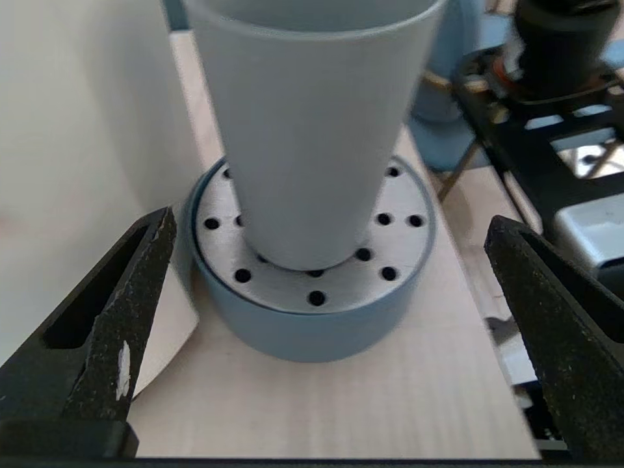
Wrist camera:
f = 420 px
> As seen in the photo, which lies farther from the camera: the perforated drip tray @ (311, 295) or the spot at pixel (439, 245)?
The spot at pixel (439, 245) is the farther one.
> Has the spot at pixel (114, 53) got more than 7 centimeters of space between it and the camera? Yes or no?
Yes.
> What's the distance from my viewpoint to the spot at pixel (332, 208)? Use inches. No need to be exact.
Roughly 6 inches.
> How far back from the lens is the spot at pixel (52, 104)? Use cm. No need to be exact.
Maybe 10 centimeters.
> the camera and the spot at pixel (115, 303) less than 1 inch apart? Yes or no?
No.
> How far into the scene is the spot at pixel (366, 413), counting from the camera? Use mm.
It's roughly 200 millimeters from the lens.
